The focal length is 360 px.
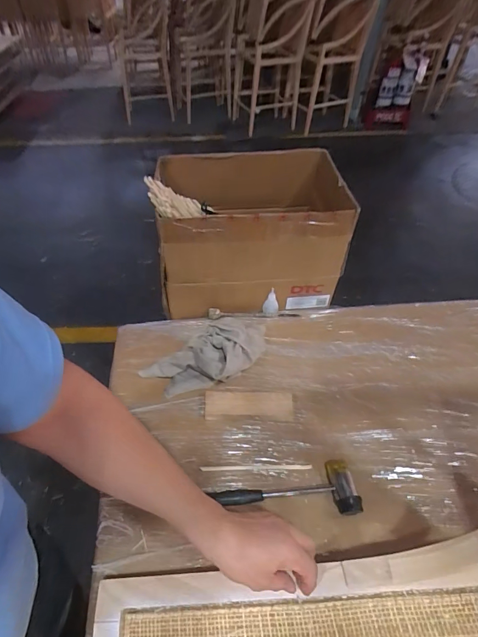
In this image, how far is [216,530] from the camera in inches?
15.01

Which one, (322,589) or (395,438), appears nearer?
(322,589)

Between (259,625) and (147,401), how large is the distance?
0.406m

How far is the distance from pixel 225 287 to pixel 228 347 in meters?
0.189

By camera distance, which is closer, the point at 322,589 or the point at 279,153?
the point at 322,589

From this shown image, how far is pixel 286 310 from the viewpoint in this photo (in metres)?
0.887

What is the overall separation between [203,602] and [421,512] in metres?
0.360

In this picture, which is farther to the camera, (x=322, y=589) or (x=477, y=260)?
(x=477, y=260)

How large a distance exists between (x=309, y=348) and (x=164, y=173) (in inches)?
21.72

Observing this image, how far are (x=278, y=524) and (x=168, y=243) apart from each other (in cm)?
53.7

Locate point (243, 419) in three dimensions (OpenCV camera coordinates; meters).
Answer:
(0.008, 0.189, 0.664)

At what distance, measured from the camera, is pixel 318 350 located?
799 millimetres

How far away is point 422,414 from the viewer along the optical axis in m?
0.694

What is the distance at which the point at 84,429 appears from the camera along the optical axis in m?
0.349

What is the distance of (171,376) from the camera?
28.53 inches

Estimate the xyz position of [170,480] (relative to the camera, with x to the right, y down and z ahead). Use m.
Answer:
(-0.076, 0.179, 0.379)

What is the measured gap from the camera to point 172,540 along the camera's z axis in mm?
517

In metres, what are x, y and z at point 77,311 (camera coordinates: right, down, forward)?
(-1.038, -0.042, 2.257)

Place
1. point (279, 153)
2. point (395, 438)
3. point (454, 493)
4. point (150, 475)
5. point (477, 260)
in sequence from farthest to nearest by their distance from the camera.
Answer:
point (477, 260), point (279, 153), point (395, 438), point (454, 493), point (150, 475)

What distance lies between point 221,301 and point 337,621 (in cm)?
61.4

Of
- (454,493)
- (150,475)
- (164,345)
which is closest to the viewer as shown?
(150,475)

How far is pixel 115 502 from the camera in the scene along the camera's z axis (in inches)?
22.27

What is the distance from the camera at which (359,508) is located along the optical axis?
547 millimetres
